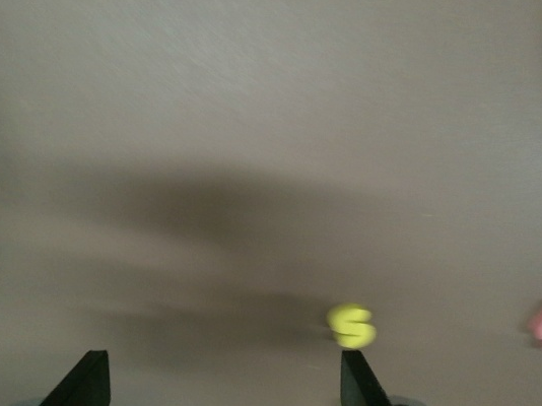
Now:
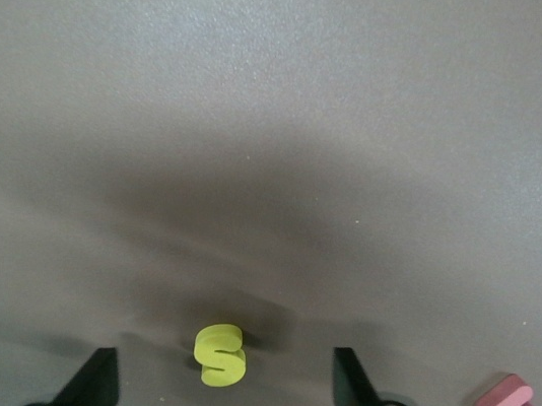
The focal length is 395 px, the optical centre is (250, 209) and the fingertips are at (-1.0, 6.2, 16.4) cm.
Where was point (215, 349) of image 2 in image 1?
[348, 321]
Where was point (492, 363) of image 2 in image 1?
[532, 295]
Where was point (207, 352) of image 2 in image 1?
[341, 323]
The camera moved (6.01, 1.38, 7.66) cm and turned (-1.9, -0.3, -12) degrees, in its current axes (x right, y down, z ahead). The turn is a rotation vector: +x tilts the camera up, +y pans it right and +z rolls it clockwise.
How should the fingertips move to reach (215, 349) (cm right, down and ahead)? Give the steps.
In image 1: (348, 321)
Lens distortion: small
Corrected for the turn = (348, 321) rotated by (1.9, 0.3, 12) degrees = (325, 325)
Shift in x = 325 - 215 = 110 px
Pixels from centre = 325 - 250 = 75 px
Depth = (focal length * move right - pixels from centre * move ahead) / shift = (395 * 6.01 - 75 * 7.66) / 110 = (2373.95 - 574.5) / 110 = 1799.45 / 110 = 16.4 cm
Right of the camera = (x - centre x) * depth / focal length = (215 - 250) * 16.4 / 395 = -1.5 cm
Down from the camera = (y - centre y) * depth / focal length = (349 - 209) * 16.4 / 395 = 5.8 cm
From the fingertips = (right, down, depth) - fingertips = (-1.5, 5.8, 16.4) - (-1.0, 6.2, 16.4) = (-0.5, -0.4, 0.0) cm
If I closed now, would that point be between the fingertips? yes
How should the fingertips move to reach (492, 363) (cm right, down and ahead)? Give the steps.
In image 1: (532, 295)
Lens distortion: small
Corrected for the turn = (532, 295) rotated by (1.9, 0.3, 12) degrees = (510, 338)
Shift in y = 338 - 363 = -25 px
Pixels from centre = 338 - 209 = 129 px
Depth = (focal length * move down - pixels from centre * move ahead) / shift = (395 * 1.38 - 129 * 7.66) / (-25) = (545.1 - 988.14) / (-25) = -443.04 / (-25) = 17.7 cm
Right of the camera: about 11.0 cm
Down from the camera: about 7.0 cm
From the fingertips = (right, down, depth) - fingertips = (11.0, 7.0, 17.7) - (-1.0, 6.2, 16.4) = (12.0, 0.8, 1.3) cm
If I closed now, would that point be between the fingertips? no
